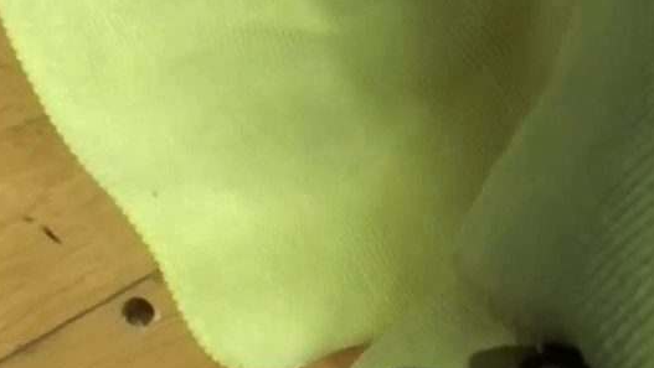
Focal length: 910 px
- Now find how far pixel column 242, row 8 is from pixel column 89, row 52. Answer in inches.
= 1.6
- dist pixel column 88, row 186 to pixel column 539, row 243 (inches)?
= 6.6
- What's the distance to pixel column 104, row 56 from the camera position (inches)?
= 9.4
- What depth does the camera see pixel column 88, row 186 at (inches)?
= 10.7
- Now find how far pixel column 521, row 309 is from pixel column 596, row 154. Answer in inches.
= 1.1
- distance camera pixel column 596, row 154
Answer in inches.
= 5.3
